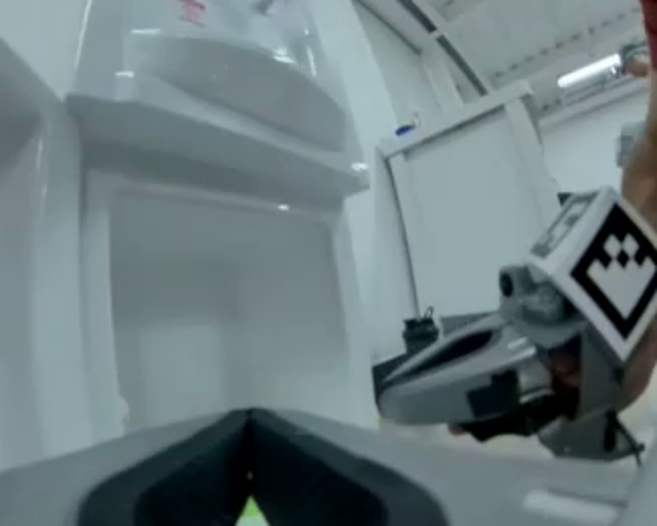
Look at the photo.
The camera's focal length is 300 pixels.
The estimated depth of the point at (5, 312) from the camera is 76 mm.
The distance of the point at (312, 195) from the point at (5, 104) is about 282 mm.
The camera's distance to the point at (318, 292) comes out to 344 mm.
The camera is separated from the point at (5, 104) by 75 mm.
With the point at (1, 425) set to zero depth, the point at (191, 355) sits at 272 mm.
